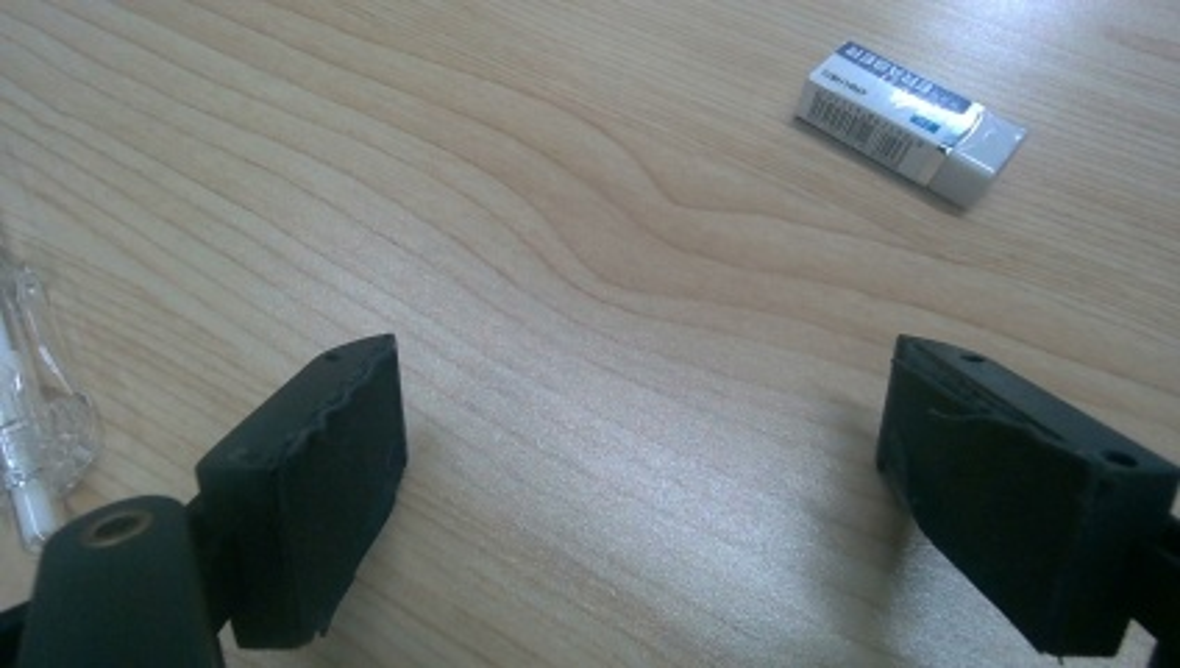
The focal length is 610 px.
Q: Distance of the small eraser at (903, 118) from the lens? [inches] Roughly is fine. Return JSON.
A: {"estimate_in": 5}
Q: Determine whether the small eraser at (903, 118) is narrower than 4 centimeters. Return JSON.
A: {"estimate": true}
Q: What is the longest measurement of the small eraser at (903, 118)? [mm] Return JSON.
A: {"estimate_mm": 43}
